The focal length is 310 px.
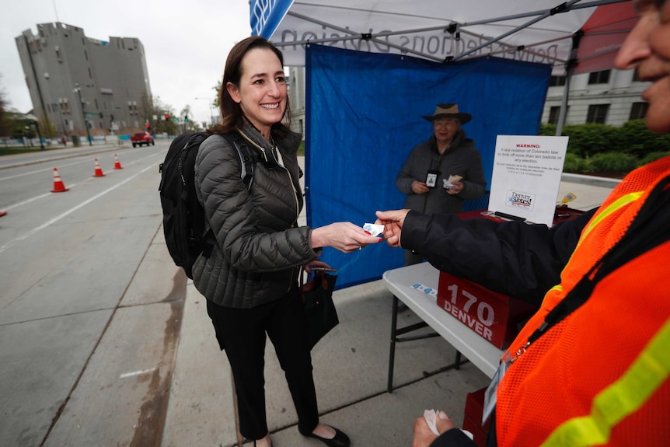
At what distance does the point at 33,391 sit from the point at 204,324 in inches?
52.1

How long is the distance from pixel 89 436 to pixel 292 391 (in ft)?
4.83

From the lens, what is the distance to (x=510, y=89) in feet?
13.4

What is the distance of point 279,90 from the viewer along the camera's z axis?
1547 mm

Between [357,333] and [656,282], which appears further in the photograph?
[357,333]

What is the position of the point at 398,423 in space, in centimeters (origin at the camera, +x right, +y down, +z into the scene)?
(44, 139, 216)

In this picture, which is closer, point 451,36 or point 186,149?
point 186,149

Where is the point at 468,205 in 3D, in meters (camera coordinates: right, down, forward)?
(1.73, -0.23, 4.02)

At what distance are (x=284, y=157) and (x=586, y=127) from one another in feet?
61.3

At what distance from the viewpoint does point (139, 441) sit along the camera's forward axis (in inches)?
80.7

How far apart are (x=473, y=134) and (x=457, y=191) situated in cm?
151

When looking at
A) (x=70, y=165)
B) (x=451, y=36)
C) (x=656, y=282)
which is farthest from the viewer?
(x=70, y=165)

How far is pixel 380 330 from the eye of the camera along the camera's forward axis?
316 cm

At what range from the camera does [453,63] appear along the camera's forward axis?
11.6 feet

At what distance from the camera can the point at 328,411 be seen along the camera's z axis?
2.27m

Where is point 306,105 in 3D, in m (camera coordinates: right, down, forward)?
(-0.27, -1.11, 2.93)

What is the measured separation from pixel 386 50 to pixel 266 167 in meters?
2.72

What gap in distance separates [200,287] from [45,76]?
95330mm

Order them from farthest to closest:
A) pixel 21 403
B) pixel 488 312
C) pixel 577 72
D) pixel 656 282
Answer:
1. pixel 577 72
2. pixel 21 403
3. pixel 488 312
4. pixel 656 282

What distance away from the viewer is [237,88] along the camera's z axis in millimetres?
1544

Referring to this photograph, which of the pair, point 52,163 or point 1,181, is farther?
point 52,163

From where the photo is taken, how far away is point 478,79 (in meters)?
3.78

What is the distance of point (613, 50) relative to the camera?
3703mm
